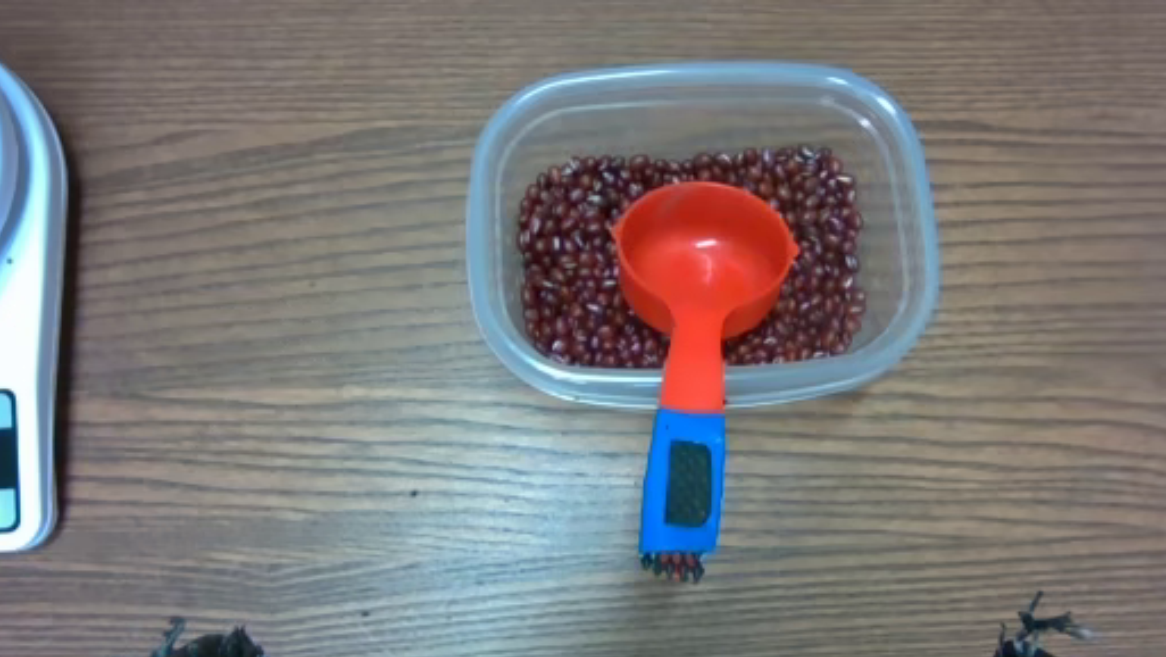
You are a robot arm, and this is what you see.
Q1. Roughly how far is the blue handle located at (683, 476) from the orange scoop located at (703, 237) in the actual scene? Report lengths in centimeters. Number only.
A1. 11.8

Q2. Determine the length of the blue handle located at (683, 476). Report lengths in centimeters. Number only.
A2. 4.2

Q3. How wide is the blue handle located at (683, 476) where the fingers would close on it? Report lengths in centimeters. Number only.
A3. 2.2

